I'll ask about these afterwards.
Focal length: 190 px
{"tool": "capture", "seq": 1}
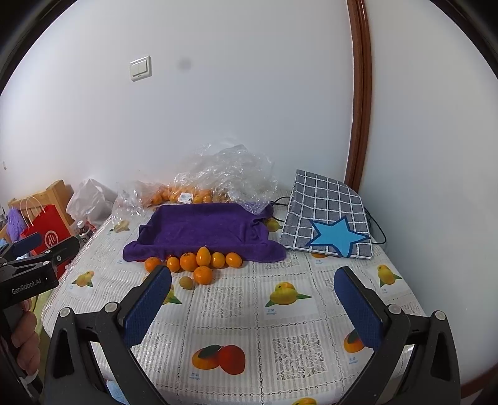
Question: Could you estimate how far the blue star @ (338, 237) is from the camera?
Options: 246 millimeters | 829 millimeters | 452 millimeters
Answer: 452 millimeters

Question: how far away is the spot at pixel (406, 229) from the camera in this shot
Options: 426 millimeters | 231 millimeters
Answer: 426 millimeters

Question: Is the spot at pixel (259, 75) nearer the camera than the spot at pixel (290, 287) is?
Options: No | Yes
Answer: No

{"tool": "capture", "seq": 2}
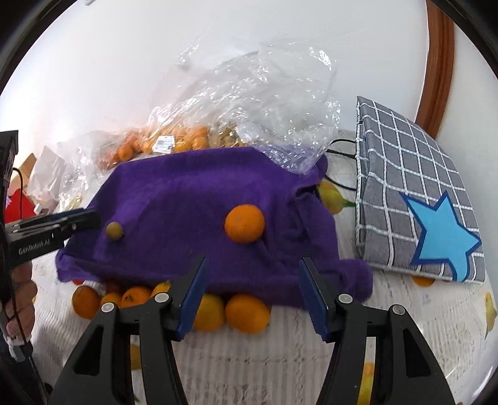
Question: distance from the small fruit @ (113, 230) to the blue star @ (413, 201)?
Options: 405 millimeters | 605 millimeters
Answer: 405 millimeters

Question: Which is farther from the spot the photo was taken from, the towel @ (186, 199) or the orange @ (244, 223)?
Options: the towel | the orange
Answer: the towel

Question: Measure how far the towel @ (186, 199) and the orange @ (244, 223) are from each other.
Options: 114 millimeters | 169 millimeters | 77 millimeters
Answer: 114 millimeters

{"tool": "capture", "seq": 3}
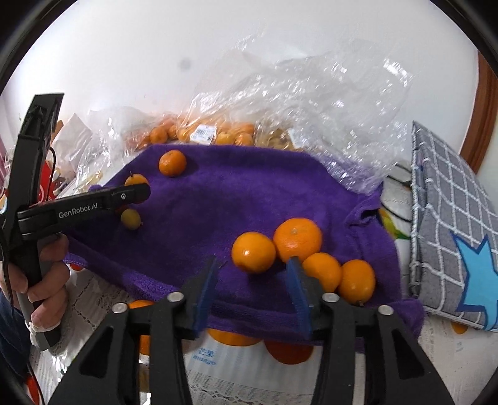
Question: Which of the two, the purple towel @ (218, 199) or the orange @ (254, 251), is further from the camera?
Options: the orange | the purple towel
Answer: the purple towel

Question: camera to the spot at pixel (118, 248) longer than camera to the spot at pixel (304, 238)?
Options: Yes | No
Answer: Yes

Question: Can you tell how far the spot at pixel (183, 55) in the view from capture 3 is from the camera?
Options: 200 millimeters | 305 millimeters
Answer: 305 millimeters

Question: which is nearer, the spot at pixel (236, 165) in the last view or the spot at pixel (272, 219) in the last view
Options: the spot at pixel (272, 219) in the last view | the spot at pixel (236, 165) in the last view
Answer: the spot at pixel (272, 219) in the last view

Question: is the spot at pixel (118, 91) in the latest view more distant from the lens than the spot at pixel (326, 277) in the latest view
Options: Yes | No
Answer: Yes

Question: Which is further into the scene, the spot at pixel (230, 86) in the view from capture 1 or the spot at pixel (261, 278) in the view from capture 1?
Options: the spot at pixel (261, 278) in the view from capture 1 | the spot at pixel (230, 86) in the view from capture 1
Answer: the spot at pixel (230, 86) in the view from capture 1

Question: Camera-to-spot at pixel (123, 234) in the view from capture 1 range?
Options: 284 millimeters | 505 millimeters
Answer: 505 millimeters

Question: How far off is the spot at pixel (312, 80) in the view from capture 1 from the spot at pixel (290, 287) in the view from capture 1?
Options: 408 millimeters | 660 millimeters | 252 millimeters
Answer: 660 millimeters

